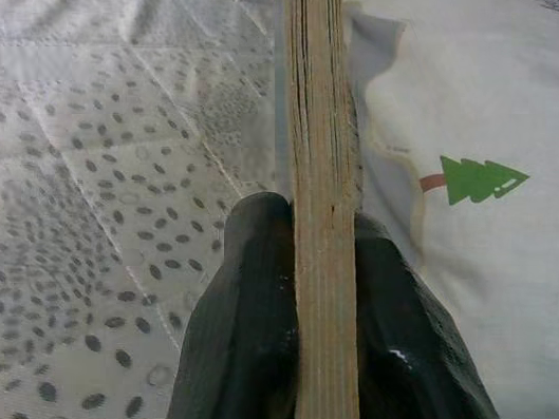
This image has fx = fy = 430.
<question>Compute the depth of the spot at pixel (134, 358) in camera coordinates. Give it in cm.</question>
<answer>19.5 cm.</answer>
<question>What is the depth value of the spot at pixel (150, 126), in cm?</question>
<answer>Roughly 29.3 cm.</answer>
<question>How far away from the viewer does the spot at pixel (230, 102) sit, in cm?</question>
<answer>About 35.8 cm from the camera.</answer>
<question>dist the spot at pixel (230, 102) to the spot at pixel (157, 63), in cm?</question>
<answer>Roughly 6.6 cm.</answer>
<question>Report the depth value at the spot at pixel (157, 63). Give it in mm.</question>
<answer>Around 343 mm.</answer>
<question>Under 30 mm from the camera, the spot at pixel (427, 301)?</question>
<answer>no</answer>
